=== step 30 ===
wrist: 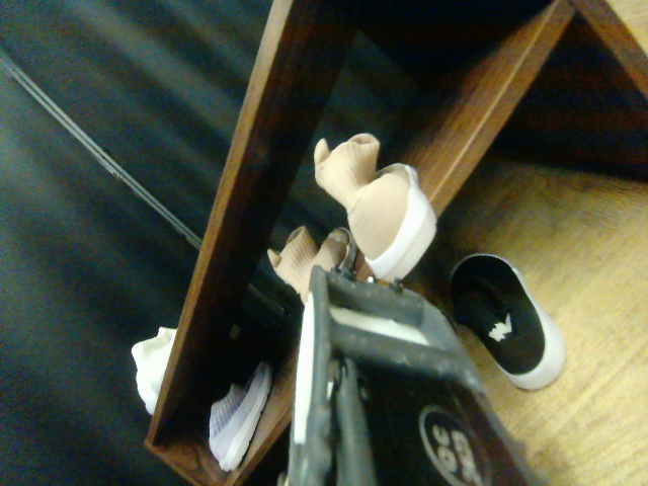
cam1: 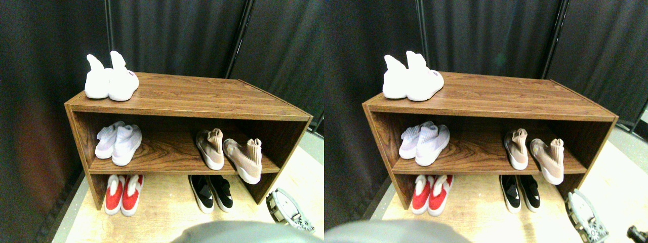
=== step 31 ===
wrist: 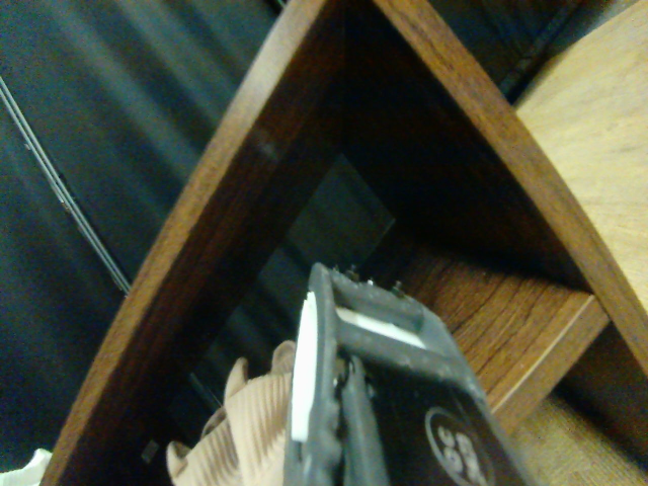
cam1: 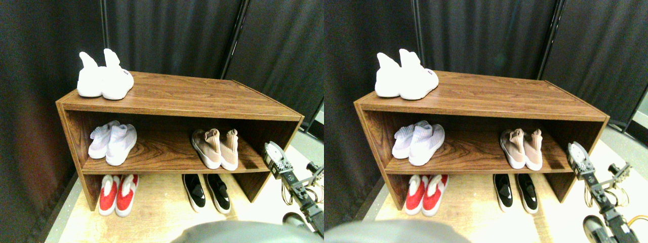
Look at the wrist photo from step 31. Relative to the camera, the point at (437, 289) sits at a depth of ten inches.
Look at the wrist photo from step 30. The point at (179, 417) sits thirteen inches from the camera.
